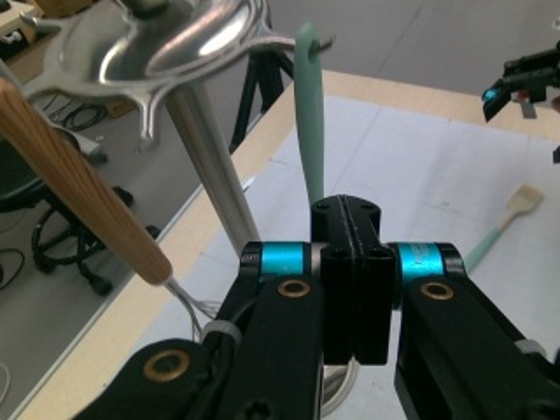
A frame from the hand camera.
Input: Need depth of point 279,156 from the camera.
[A] 125.3 centimeters
[B] 33.9 centimeters
[C] 65.1 centimeters
[D] 241.1 centimeters
Output: [C]
Input: Please compare point 11,196 and point 384,23 and say which is nearer to the camera.
[A] point 384,23
[B] point 11,196
Output: [B]
Input: From where this photo was taken, how far away is point 41,244?
[A] 67.7 centimeters
[B] 133.1 centimeters
Output: [B]
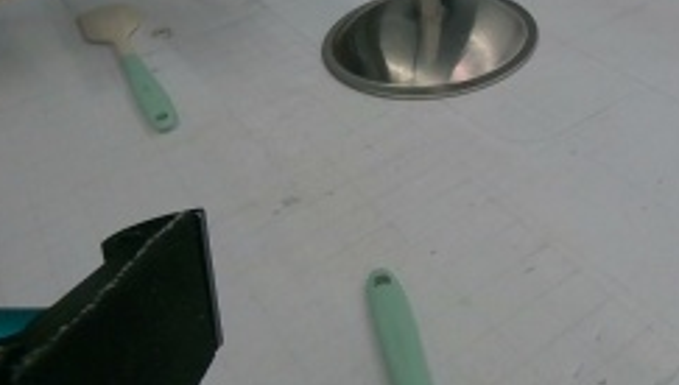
Input: Need depth of point 4,272 from the camera.
[A] 53.8 centimeters
[B] 32.1 centimeters
Output: [B]
Input: Please compare point 23,99 and point 269,277 and say which is nearer to the camera.
[A] point 23,99
[B] point 269,277
Output: [B]
Input: From where this photo was taken, how far away is point 423,291?
[A] 26.0 centimeters
[B] 47.0 centimeters
Output: [A]
